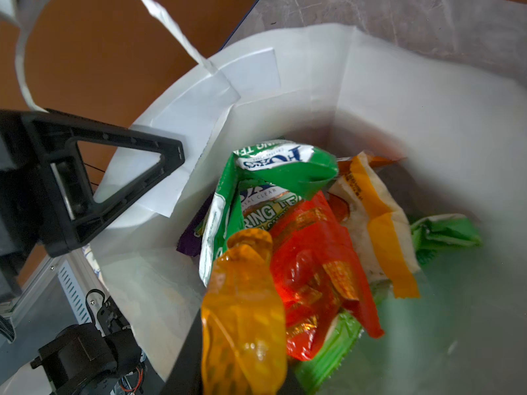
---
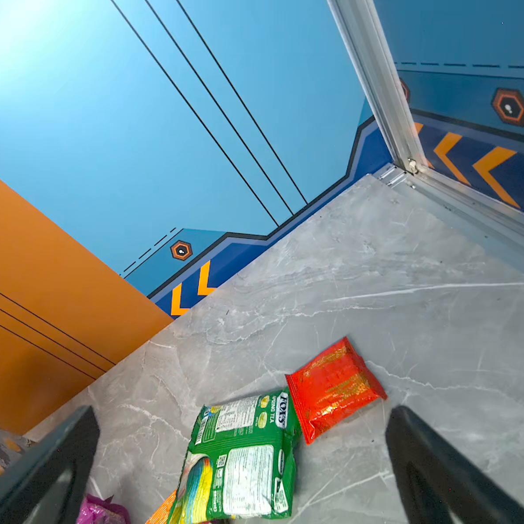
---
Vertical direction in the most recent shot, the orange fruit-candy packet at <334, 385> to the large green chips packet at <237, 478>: down.
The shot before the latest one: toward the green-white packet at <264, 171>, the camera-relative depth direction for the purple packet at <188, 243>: closer
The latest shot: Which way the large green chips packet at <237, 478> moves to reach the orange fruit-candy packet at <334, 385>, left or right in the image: right.
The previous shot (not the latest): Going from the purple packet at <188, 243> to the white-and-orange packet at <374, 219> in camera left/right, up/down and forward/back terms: 130 mm right, 32 mm up and 90 mm back.
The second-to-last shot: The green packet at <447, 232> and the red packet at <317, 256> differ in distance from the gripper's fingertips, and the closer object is the red packet.
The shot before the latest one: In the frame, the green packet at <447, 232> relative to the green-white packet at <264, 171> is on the right.
